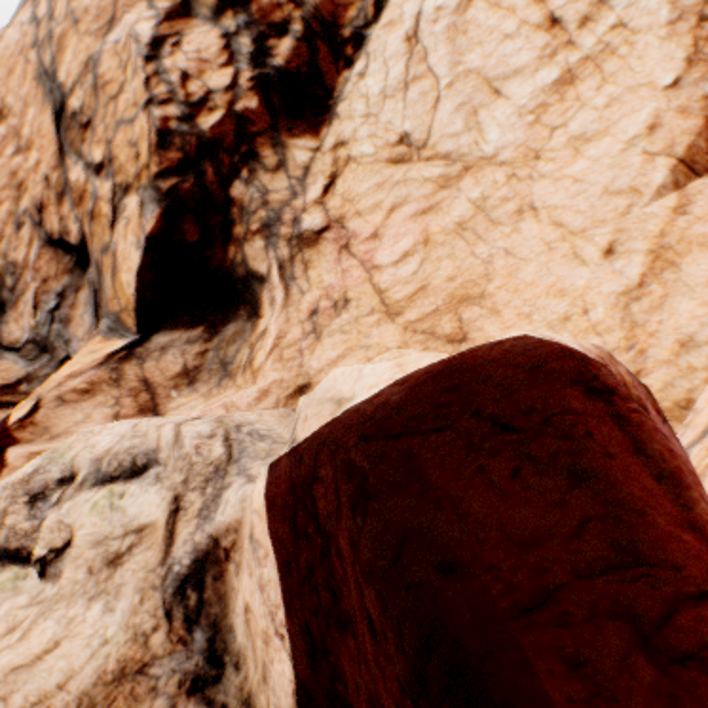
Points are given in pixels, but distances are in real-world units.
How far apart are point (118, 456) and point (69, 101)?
1632 cm

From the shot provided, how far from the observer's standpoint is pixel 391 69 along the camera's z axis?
1660 cm

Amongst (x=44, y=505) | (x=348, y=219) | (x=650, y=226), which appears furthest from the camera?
(x=348, y=219)

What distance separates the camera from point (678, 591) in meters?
1.80

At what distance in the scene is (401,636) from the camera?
75.7 inches

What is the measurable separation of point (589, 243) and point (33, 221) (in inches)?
676

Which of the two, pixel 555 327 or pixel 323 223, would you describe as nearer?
pixel 555 327

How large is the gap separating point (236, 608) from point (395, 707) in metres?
2.88

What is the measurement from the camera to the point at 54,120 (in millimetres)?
19771

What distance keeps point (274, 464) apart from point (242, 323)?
38.8ft

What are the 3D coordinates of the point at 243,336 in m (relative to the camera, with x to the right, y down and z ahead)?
(-2.59, -0.35, 15.16)

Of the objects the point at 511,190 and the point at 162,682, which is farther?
the point at 511,190

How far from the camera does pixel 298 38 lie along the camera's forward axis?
1743cm

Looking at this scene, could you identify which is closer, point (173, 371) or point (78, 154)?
point (173, 371)

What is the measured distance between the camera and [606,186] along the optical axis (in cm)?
1125

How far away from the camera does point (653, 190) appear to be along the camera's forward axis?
34.8 ft

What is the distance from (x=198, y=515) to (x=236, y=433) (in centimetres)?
93

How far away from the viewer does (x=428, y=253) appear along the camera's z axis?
1269 cm

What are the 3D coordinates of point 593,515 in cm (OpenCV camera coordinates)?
(87, 59, 208)

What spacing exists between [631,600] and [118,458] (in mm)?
5547

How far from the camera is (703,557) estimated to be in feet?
6.34

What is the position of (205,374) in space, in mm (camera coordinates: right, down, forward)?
(-3366, 548, 14532)

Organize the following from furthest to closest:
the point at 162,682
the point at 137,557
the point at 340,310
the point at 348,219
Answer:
the point at 348,219 → the point at 340,310 → the point at 137,557 → the point at 162,682
